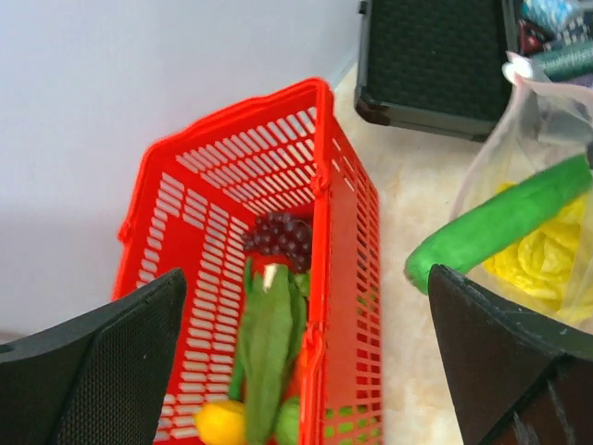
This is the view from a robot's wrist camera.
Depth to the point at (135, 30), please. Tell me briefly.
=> It's 58.2 centimeters away.
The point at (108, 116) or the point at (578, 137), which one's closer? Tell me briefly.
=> The point at (578, 137) is closer to the camera.
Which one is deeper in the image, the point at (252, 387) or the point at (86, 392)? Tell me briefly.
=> It's the point at (252, 387).
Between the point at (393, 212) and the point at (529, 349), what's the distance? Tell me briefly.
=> Just about 54.7 centimeters.
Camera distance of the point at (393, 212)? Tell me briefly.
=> About 61.4 centimeters from the camera.
